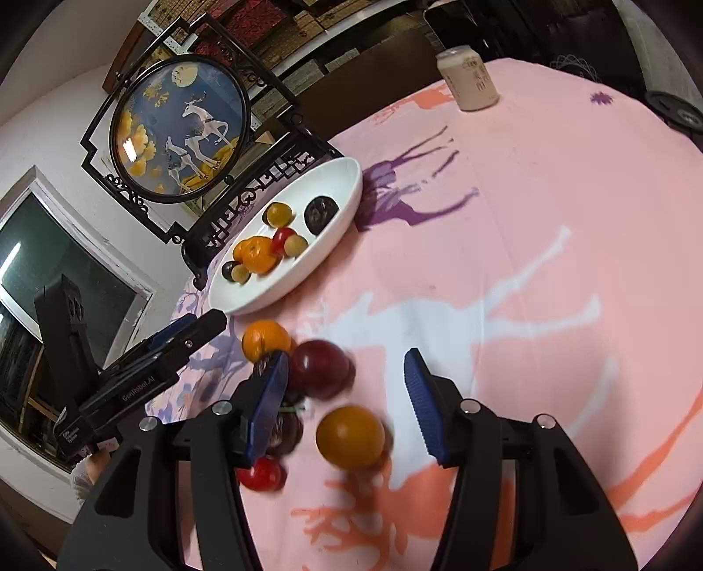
Query: Locate a dark red plum with one point.
Result: (x=318, y=366)
Query: Where in the image do you see a small red fruit, and how far from the camera (in inches)?
Result: (x=262, y=473), 5 in
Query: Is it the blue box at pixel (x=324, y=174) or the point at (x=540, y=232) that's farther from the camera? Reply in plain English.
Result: I can't spot any blue box.
